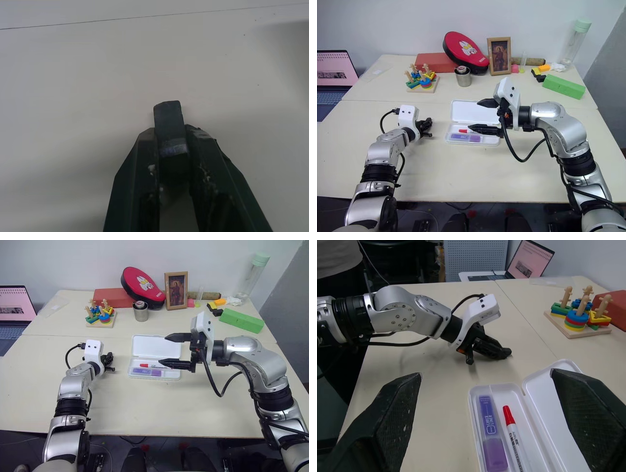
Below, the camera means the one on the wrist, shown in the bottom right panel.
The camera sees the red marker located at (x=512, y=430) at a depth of 273 mm.
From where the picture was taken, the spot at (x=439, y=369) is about 363 mm away.
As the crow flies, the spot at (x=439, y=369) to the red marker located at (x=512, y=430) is 171 mm.
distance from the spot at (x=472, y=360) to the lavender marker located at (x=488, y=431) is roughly 131 mm
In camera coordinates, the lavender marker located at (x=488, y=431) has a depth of 267 mm.
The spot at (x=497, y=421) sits 281 mm from the camera.
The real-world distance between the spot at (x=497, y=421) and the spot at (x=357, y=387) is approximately 246 mm.
